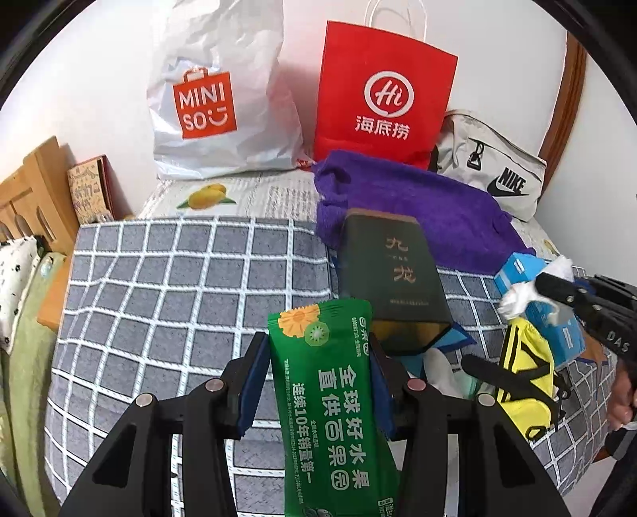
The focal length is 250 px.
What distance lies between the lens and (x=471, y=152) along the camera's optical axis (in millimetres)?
372

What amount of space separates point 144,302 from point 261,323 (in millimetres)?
124

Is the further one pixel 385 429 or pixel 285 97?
pixel 285 97

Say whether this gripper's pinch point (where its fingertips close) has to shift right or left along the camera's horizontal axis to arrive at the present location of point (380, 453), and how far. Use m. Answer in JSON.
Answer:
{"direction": "right", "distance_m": 0.028}

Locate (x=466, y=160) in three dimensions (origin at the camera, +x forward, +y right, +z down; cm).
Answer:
(37.9, 30.4, -23.2)

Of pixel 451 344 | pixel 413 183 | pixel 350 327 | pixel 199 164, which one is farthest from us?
pixel 413 183

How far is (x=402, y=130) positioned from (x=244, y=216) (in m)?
0.314

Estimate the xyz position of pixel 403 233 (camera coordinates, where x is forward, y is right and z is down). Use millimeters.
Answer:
(209, 81, -39)

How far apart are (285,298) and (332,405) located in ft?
0.463

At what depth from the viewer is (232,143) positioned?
29.3 cm

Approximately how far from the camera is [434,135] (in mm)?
357

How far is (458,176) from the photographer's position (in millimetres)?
401

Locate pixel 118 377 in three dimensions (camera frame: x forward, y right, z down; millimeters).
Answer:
(147, -168, 87)

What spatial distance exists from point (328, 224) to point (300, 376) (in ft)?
0.542

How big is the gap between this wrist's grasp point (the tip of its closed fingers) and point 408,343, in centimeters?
9.4

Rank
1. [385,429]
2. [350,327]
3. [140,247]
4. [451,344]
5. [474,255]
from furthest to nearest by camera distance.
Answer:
[474,255] → [140,247] → [451,344] → [350,327] → [385,429]

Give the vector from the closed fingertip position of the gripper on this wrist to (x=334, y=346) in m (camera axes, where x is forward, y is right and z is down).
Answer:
(-0.029, 0.009, -0.005)

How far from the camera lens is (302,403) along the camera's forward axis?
9.1 centimetres

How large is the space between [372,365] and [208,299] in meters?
0.171

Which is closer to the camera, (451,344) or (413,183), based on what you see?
(451,344)

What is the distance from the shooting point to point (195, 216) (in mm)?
254

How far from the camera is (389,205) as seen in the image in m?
0.341

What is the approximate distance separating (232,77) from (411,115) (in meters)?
0.295

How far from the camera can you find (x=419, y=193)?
385 millimetres

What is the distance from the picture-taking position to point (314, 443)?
8.3 cm

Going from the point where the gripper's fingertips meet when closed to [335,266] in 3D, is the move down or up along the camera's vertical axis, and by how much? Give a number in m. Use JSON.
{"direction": "up", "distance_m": 0.045}
